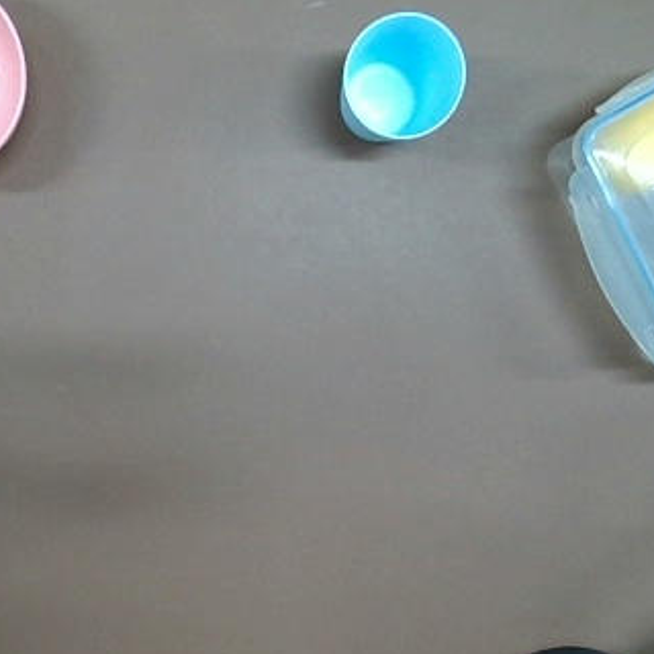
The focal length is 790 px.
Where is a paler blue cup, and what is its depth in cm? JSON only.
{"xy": [405, 68], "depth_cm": 55.1}
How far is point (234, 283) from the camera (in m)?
0.593
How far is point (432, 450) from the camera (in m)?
0.615
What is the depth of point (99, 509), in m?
0.626
